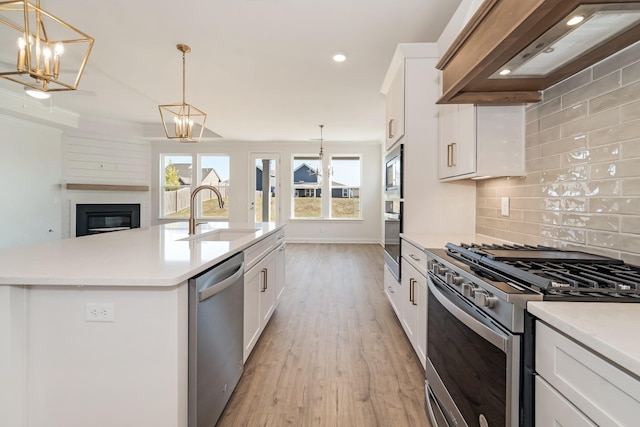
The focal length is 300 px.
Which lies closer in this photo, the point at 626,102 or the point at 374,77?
the point at 626,102

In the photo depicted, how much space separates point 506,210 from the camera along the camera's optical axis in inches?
77.5

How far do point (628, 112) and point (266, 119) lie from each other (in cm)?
513

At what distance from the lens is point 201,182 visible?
779 cm

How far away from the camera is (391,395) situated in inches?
70.1

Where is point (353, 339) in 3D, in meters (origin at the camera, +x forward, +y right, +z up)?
(2.48, 0.27, -1.03)

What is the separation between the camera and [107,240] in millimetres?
1921

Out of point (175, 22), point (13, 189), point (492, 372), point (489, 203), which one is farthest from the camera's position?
point (13, 189)

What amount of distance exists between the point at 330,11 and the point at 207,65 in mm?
1641

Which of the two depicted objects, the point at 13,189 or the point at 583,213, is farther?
the point at 13,189

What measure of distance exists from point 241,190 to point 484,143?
21.6ft

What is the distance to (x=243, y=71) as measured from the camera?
3535 mm

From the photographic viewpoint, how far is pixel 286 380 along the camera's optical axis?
75.5 inches

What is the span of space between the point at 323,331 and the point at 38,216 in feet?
18.0

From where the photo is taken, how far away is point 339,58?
10.6 ft

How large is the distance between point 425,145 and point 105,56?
345 centimetres

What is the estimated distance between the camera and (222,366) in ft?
4.96

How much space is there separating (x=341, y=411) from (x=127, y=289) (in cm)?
126

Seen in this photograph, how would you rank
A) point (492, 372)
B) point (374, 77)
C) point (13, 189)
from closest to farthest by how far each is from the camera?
point (492, 372), point (374, 77), point (13, 189)

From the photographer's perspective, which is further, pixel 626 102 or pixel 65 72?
pixel 65 72

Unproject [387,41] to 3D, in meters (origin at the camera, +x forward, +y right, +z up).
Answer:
(2.88, 0.64, 1.63)

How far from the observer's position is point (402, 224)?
2.41 m

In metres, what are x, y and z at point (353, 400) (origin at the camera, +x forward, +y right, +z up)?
(1.74, 0.19, -1.07)
